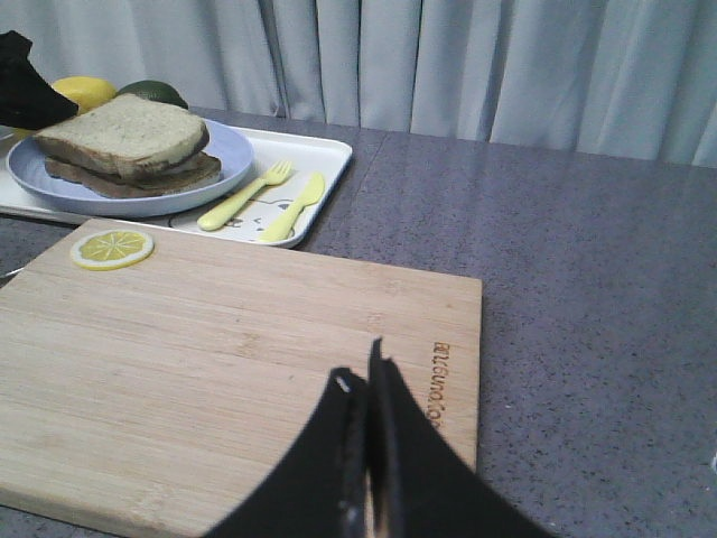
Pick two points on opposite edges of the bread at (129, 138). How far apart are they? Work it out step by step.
Actual size ≈ 12.0 cm
Edge pixels: (71, 164), (189, 112)
Size in the image = √((189 − 71)² + (164 − 112)²) = 129 px
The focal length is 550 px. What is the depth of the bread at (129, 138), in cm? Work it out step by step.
Distance = focal length × actual size ÷ size in the image = 550 × 12.0 ÷ 129 = 51.2 cm
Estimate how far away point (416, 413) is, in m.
0.091
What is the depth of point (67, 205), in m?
0.479
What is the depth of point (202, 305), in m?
0.376
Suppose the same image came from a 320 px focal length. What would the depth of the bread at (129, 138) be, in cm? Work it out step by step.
Distance = focal length × actual size ÷ size in the image = 320 × 12.0 ÷ 129 = 29.8 cm
